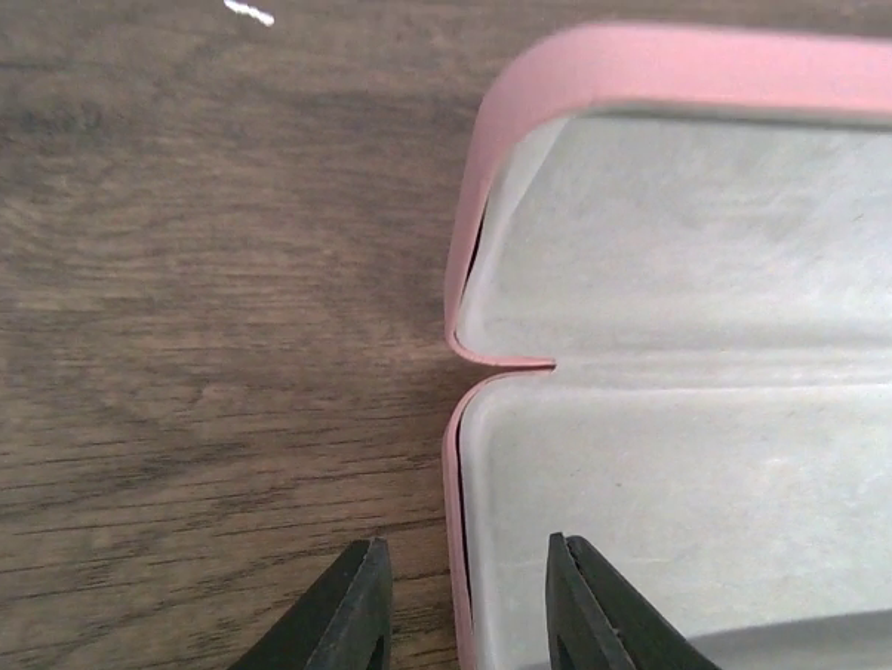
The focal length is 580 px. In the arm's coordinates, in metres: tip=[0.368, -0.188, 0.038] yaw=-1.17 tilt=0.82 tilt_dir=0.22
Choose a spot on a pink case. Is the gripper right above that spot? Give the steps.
Pink case: pixel (768, 74)
Where the gripper would land: (449, 575)
Gap right in the image ≈ 0.028 m
Gap up in the image ≈ 0.056 m
Image right, in the arm's axes = (cos(yaw), sin(yaw)) = (cos(-1.17), sin(-1.17)) = (0.390, -0.921)
Image up, in the arm's axes = (-sin(yaw), cos(yaw)) = (0.921, 0.390)
Move = gap right × image right + gap up × image up = 0.028 × (0.390, -0.921) + 0.056 × (0.921, 0.390) = (0.062, -0.004) m
Goal = tip + move = (0.368, -0.188) + (0.062, -0.004) = (0.430, -0.192) m
Length of the move = √(0.062² + (-0.004)²) = 0.062 m
Lined up (within 0.02 m)? 0.062 ≥ 0.02, so no
